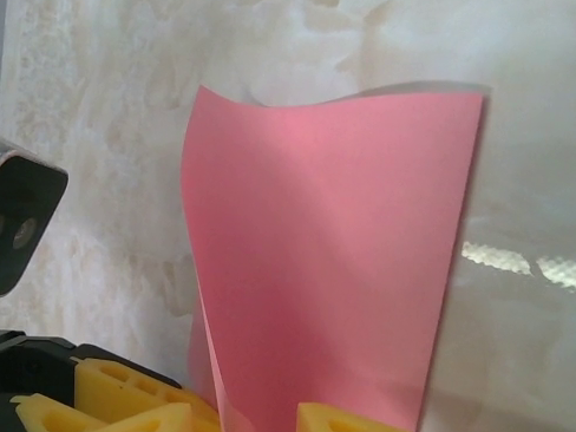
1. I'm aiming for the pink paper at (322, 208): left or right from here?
right
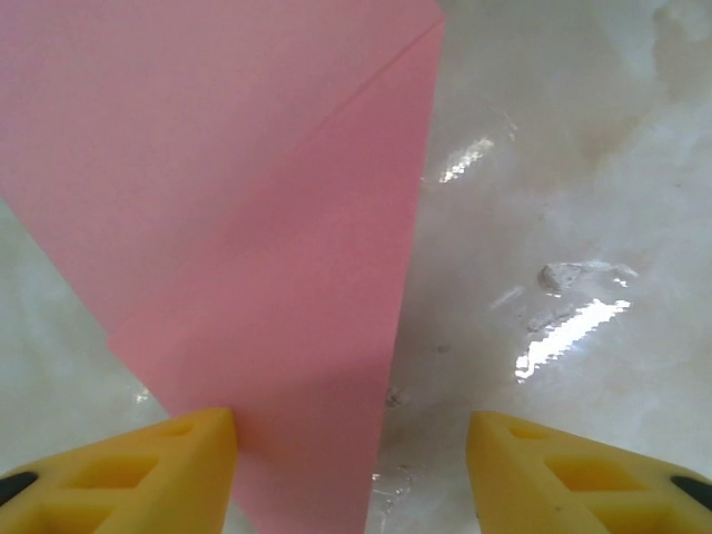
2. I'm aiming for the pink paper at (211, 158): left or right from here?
left
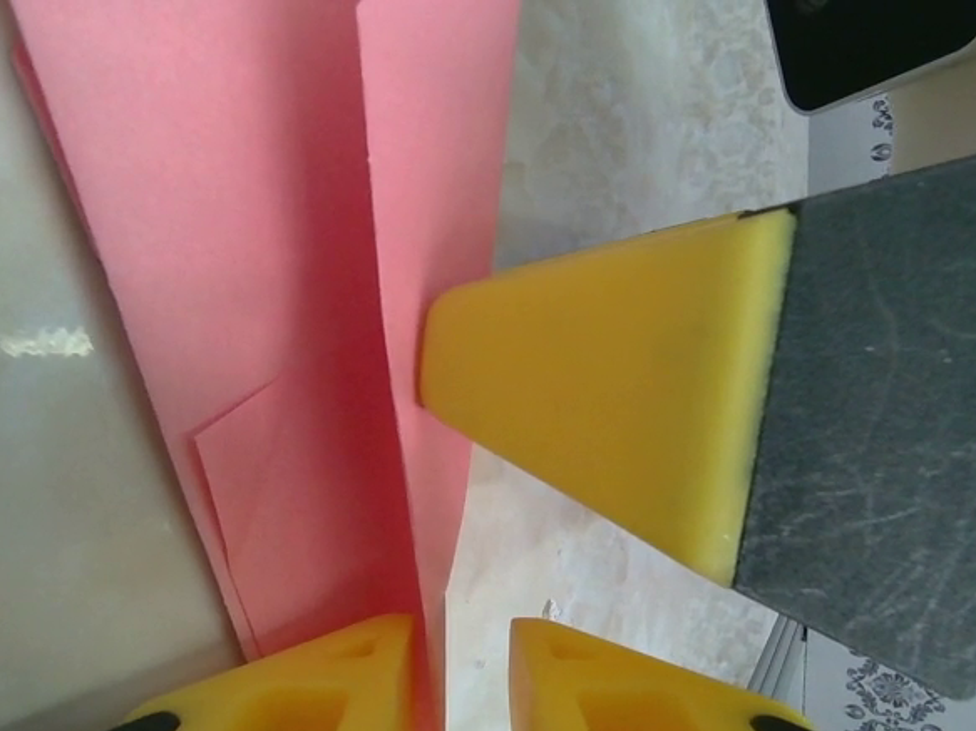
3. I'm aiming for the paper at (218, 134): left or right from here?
left
